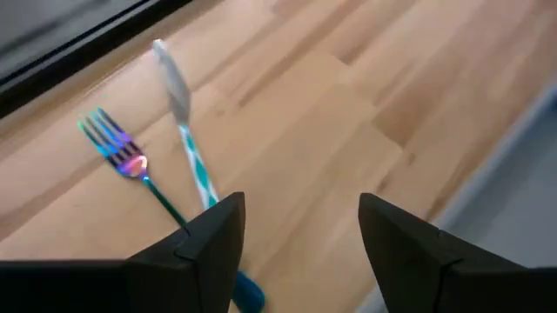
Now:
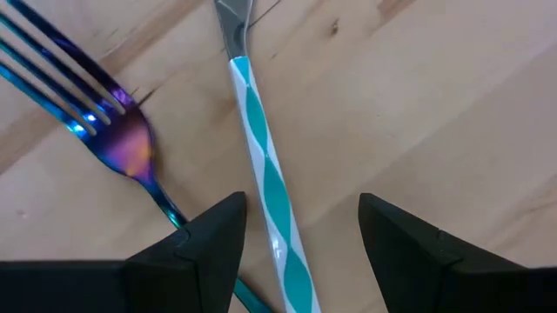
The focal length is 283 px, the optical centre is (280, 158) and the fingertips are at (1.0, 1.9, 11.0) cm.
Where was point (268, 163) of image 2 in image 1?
[198, 163]
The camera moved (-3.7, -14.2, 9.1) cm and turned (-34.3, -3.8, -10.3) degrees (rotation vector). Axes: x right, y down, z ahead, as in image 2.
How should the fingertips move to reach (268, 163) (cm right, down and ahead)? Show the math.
In image 1: (198, 163)
Lens distortion: small
Corrected for the turn = (198, 163) rotated by (34.3, 3.8, 10.3) degrees = (221, -43)
Parallax in y = -43 - 163 = -206 px
Pixels from centre = -43 - 158 = -201 px
Depth = (focal length * move down - pixels from centre * move ahead) / parallax = (283 * (-14.2) - (-201) * 9.1) / (-206) = (-4018.6 - (-1829.1)) / (-206) = -2189.5 / (-206) = 10.6 cm
Right of the camera = (x - centre x) * depth / focal length = (268 - 280) * 10.6 / 283 = -0.4 cm
Down from the camera = (y - centre y) * depth / focal length = (163 - 158) * 10.6 / 283 = 0.2 cm
Offset = (right, down, depth) - fingertips = (-0.4, 0.2, 10.6) - (1.0, 1.9, 11.0) = (-1.4, -1.7, -0.4) cm
Is that point where the fingertips would close? maybe
